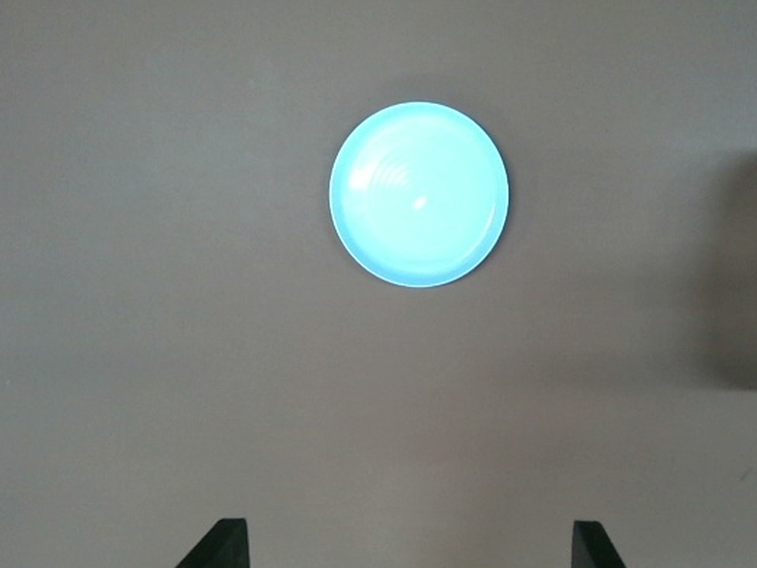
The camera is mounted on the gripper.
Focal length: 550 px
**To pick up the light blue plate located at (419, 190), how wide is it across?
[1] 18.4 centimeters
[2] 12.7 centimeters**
1

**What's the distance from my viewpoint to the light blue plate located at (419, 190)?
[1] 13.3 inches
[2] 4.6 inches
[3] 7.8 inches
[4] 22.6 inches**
4

